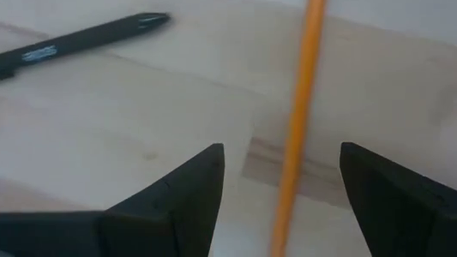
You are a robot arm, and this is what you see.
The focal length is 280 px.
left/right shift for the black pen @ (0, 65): 15 centimeters left
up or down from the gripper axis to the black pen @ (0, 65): up
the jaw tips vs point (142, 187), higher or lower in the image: higher
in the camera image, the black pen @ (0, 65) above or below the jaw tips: above
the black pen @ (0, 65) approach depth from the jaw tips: 5 centimeters
